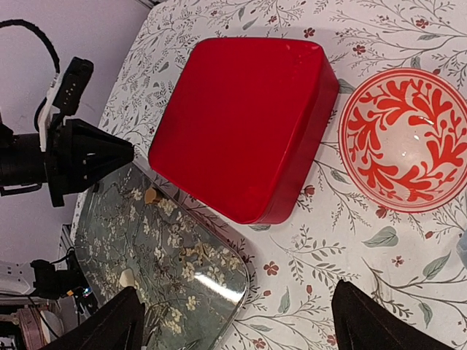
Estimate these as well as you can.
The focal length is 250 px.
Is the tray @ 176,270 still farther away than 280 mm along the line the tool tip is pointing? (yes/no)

No

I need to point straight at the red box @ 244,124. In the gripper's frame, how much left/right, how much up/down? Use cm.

Go 0.9 cm right and 3.2 cm up.

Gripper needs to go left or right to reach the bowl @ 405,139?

Right for the bowl @ 405,139.

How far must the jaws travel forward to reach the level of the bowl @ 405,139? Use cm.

12.0 cm forward.

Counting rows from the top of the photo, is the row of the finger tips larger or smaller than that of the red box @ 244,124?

The row number is larger for the finger tips.

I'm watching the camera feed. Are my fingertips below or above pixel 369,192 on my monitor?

In the image, the fingertips are below pixel 369,192.

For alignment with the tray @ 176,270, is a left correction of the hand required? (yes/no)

Yes

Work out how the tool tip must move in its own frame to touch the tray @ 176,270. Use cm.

Move 8.3 cm left, 17.4 cm down and 17.5 cm forward.

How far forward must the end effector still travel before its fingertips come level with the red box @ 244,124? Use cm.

Around 16.5 cm forward.

